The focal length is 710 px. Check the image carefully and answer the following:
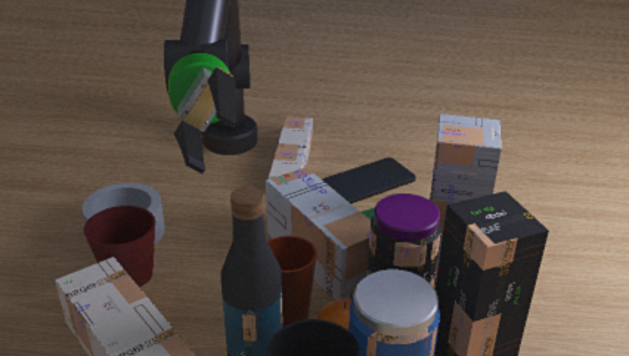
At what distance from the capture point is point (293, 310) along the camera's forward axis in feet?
2.650

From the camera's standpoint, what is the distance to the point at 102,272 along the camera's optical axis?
2.675ft

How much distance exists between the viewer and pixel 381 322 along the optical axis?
0.634m

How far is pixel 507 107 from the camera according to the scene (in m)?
1.326

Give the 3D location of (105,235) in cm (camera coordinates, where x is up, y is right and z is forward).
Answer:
(-7.3, -26.0, 90.4)

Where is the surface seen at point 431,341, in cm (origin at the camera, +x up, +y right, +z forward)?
(-15.6, 11.2, 65.9)

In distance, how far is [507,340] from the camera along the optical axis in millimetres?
738

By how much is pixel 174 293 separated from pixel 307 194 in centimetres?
20.6

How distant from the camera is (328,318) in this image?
771mm

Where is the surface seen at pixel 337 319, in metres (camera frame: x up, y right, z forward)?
(-0.155, 0.025, 0.766)

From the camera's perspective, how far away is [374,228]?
0.777 m

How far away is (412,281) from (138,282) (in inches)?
14.80

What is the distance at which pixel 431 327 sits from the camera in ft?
2.140

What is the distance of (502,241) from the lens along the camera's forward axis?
0.651 meters
